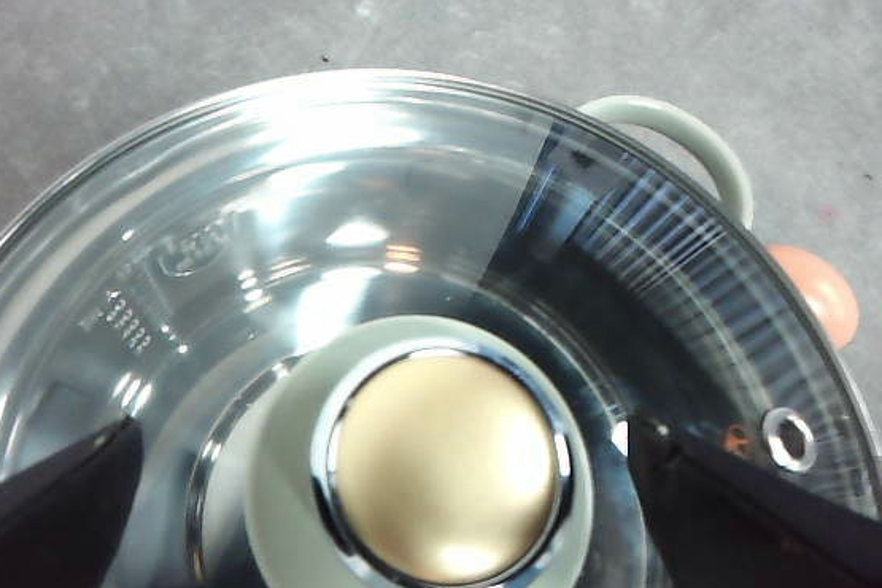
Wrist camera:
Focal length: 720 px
wrist image vertical delta from the gripper axis to the lid @ <283, 213>: up 0.014 meters
sideways alignment to the lid @ <283, 213>: left 0.033 meters
fingertips to the lid @ <283, 213> along approach axis: 0.110 meters
forward gap from the gripper tips along the gripper's axis to the egg @ <827, 293>: 0.188 meters
pre-approach TCP alignment for the round knob @ <445, 463>: right 0.011 meters / down 0.002 meters
